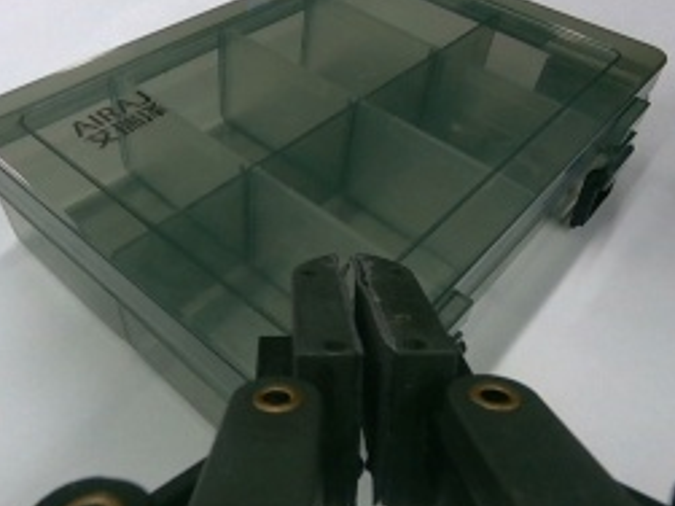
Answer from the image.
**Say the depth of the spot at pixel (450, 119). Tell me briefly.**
I'd say 22.6 centimeters.

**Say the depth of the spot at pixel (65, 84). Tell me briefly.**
I'd say 17.5 centimeters.

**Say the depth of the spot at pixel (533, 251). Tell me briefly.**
I'd say 21.1 centimeters.

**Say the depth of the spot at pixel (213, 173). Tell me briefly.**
I'd say 16.9 centimeters.

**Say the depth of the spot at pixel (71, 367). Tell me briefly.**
I'd say 15.8 centimeters.

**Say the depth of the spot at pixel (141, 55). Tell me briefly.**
I'd say 18.9 centimeters.

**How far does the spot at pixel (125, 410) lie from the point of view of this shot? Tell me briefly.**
I'd estimate 15.1 centimeters.

